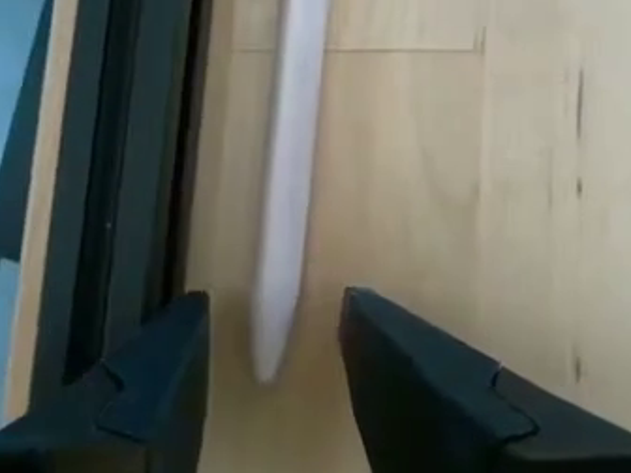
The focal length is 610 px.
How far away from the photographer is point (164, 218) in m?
0.103

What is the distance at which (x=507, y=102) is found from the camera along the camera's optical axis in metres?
0.113

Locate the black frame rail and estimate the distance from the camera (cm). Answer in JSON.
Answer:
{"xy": [138, 121], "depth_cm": 10.2}

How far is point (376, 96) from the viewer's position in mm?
115

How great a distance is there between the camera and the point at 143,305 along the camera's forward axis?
0.325 feet

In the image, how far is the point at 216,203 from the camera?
11.5 centimetres

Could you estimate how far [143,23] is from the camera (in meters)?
0.103

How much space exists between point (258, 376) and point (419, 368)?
0.039 m

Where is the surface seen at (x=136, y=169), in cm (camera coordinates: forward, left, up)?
(10.1, 3.1, 1.2)

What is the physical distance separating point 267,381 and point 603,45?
82 mm

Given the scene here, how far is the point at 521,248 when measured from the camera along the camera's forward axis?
0.362 feet

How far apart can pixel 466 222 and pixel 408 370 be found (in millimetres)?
37

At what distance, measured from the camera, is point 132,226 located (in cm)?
10.0

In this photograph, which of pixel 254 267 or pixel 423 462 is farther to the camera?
pixel 254 267

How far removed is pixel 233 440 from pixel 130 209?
4.6 centimetres

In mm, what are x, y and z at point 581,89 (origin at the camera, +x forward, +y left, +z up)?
(112, -44, 25)
